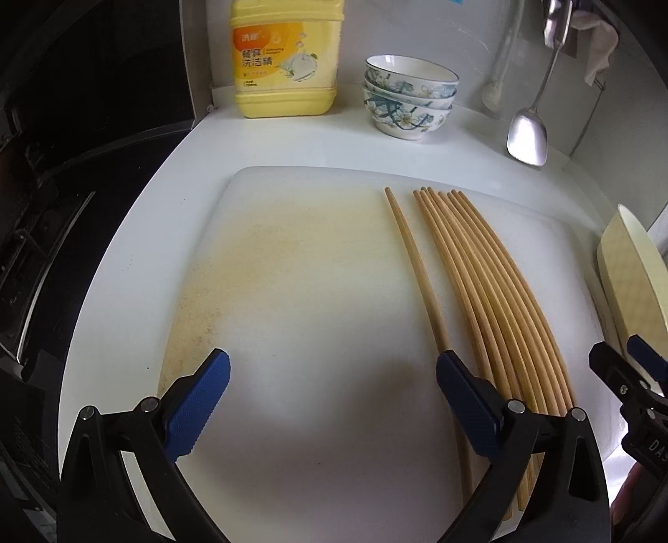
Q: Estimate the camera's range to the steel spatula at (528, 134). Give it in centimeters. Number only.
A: 26.7
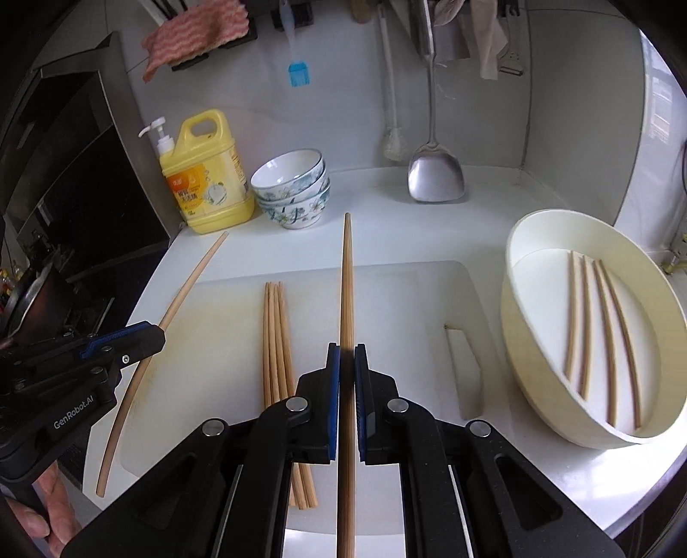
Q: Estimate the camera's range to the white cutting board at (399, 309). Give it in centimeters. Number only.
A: 26.2
